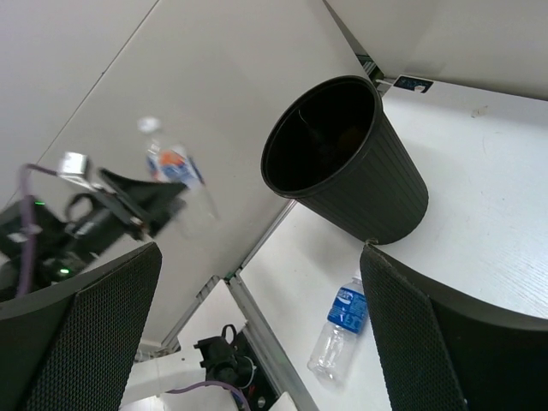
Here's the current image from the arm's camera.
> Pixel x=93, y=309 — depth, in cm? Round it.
9 cm
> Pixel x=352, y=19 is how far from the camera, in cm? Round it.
79 cm
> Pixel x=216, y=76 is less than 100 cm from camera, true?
yes
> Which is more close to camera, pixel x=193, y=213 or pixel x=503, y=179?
pixel x=503, y=179
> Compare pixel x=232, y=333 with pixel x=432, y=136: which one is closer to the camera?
pixel x=432, y=136
